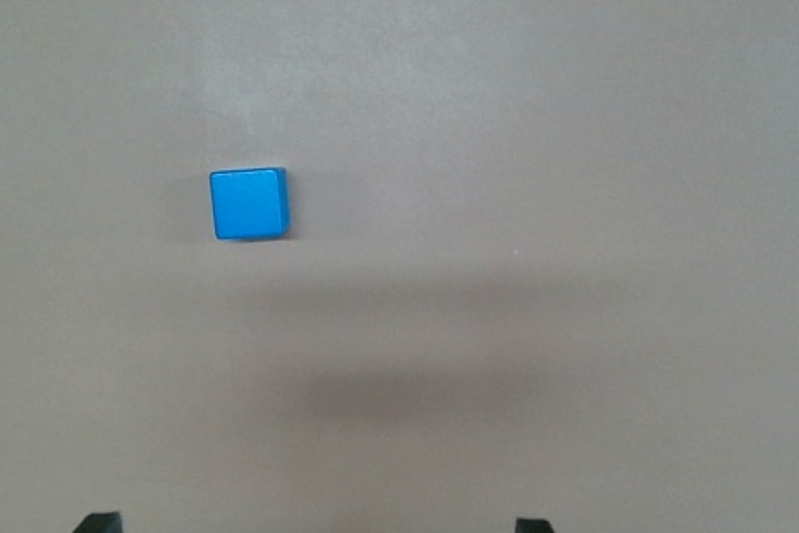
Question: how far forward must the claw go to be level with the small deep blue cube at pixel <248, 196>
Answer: about 0.337 metres

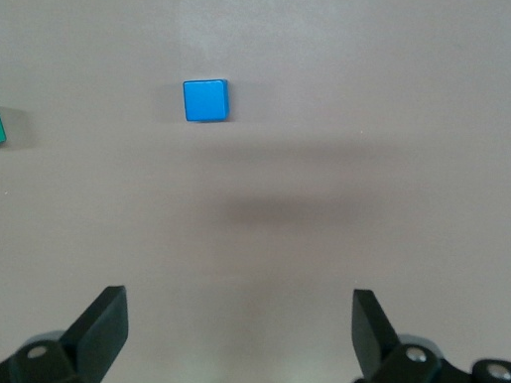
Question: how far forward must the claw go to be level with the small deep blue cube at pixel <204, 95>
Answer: about 0.326 metres

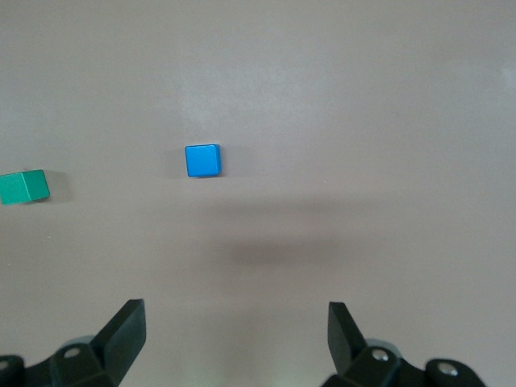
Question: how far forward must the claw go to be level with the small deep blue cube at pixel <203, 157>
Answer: about 0.353 metres

